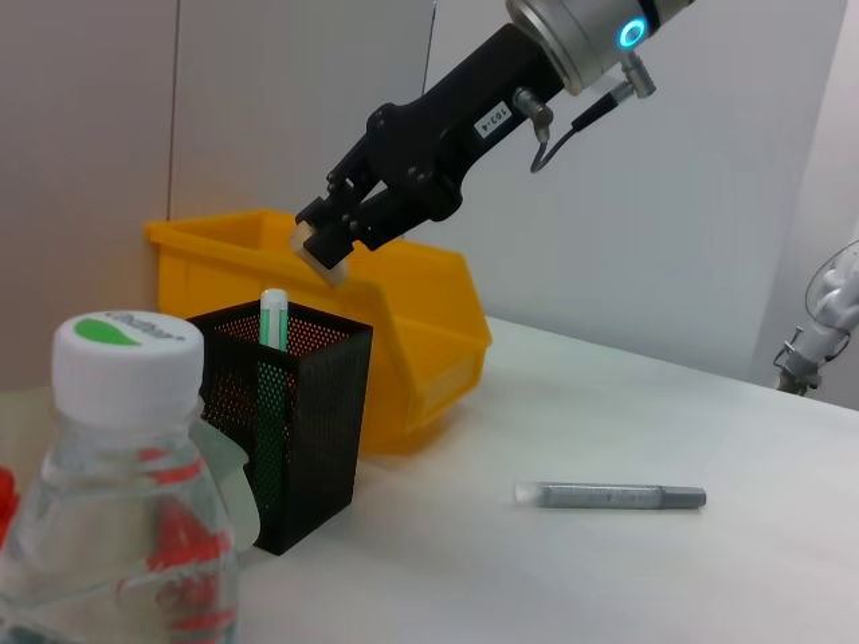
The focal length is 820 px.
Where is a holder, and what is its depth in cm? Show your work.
Pixel: (289, 443)
Endpoints: (279, 313), (309, 532)
Size in the image = sqrt((309 - 279)**2 + (532 - 313)**2) = 221 px
True size ~ 11.8 cm
Depth = focal length * true size / size in the image = 820 * 11.8 / 221 = 43.8 cm
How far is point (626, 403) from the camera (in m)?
0.71
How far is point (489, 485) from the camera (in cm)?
52.6
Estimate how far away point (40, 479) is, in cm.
19.0
